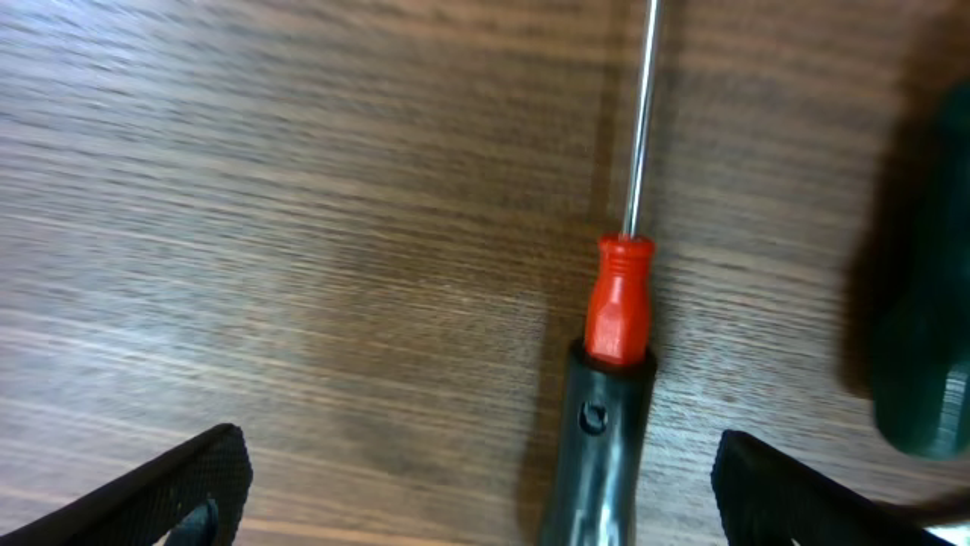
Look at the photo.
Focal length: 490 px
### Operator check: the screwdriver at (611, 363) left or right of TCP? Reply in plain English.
Horizontally, the screwdriver at (611, 363) is offset from the gripper to the right.

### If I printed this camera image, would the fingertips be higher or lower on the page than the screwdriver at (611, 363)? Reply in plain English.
The fingertips are lower in the camera image.

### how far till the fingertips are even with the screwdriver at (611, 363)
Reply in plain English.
Measured along the approach axis, the fingertips are short of the screwdriver at (611, 363) by 0.7 centimetres.

